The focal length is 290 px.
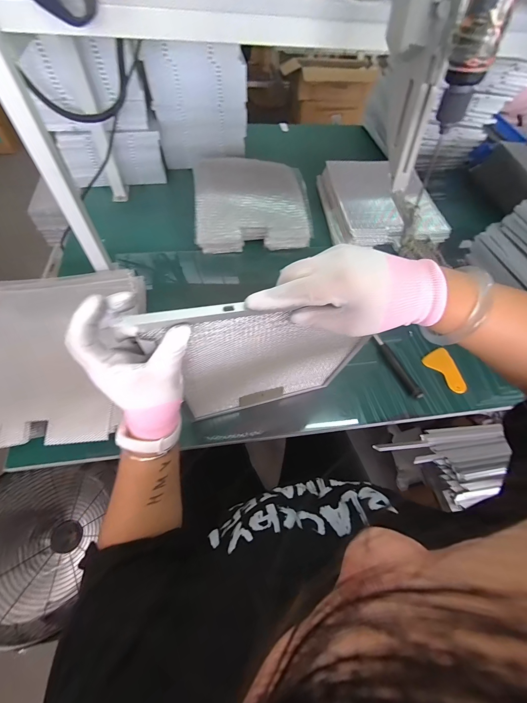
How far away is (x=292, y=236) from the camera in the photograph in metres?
0.719

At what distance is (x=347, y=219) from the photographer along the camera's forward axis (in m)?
0.807

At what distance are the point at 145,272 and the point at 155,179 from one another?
0.298 meters

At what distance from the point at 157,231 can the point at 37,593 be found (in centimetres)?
105.5

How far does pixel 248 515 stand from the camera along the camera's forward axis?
32.8cm

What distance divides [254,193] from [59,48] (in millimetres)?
485

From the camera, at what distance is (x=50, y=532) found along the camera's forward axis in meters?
0.813

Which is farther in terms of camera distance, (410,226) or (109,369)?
(410,226)

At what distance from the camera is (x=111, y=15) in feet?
1.217

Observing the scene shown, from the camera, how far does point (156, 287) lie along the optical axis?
1062 millimetres

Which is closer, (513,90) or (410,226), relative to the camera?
(410,226)

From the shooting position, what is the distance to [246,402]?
0.558m

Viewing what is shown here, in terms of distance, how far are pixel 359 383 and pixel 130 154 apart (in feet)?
3.681

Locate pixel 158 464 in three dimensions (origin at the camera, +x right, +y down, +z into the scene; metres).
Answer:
(-0.116, 0.125, 0.326)

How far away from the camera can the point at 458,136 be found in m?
0.951

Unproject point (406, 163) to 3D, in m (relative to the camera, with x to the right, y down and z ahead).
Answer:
(0.179, -0.236, 0.369)

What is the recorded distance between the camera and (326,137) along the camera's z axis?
1021 millimetres

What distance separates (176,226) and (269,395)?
0.736m

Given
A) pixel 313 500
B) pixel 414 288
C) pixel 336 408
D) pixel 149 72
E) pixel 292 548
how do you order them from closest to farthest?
pixel 414 288 < pixel 292 548 < pixel 313 500 < pixel 149 72 < pixel 336 408

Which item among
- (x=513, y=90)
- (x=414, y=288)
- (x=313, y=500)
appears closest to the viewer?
(x=414, y=288)

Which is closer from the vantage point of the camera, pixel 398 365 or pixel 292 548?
pixel 292 548

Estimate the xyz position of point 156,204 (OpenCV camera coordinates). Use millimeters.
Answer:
(-347, -474, 947)

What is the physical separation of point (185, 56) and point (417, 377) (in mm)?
1090
